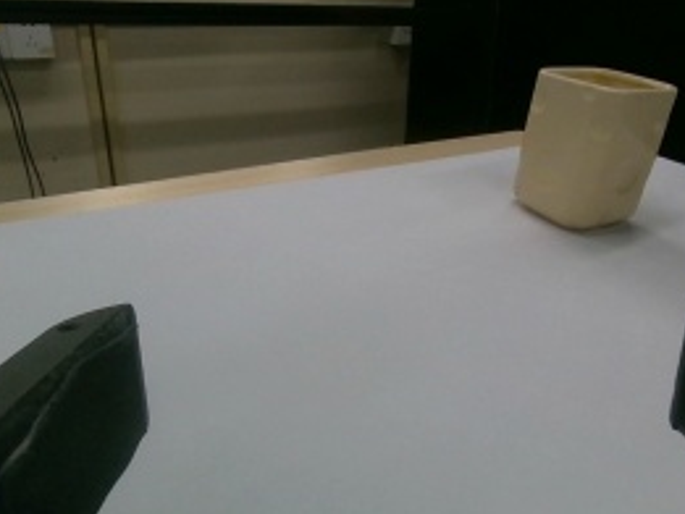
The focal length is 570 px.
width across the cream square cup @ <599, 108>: 95 millimetres
